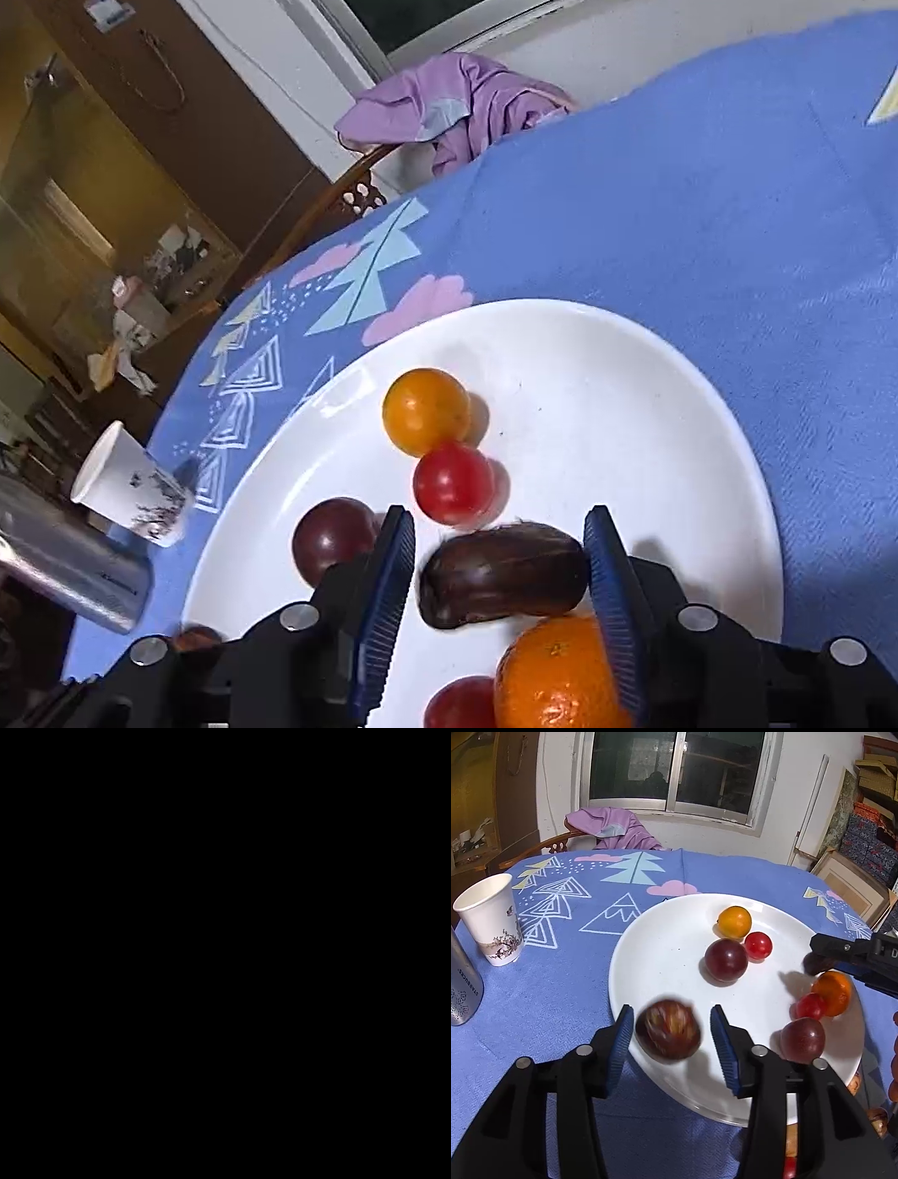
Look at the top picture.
Relative to the mandarin located at (565, 708), the dark brown oblong fruit located at (505, 577) is further back by 0.023 m.
Pixel (390, 280) is at a depth of 0.375 m.
In camera coordinates, pixel (219, 603) has a depth of 0.226 m.
